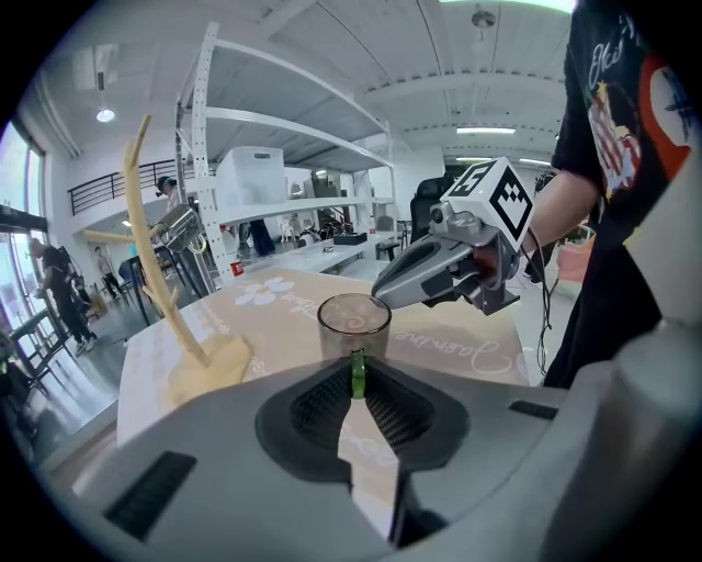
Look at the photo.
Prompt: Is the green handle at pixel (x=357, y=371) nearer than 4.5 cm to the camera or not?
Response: no

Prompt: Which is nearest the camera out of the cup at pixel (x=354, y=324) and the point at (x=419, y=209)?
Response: cup at pixel (x=354, y=324)

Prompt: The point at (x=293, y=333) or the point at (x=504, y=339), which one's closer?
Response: point at (x=504, y=339)

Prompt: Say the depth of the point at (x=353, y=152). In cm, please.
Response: 115.3

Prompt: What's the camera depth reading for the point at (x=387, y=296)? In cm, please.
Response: 15.9

